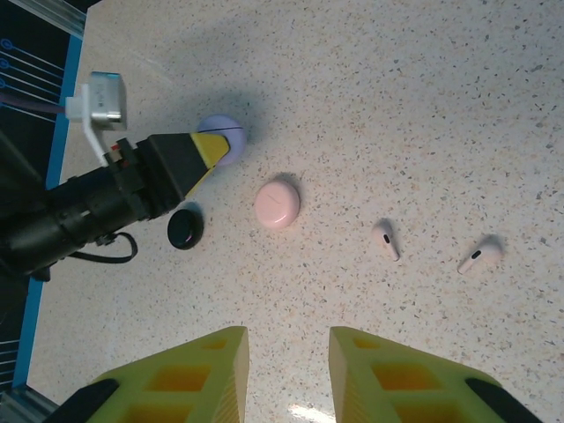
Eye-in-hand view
Query: What would the camera-frame (x right, y down, z forward) coordinates of the pale pink earbud be, in mm, if you shifted the origin to the gripper's fingertips?
Result: [84, -14, 191]
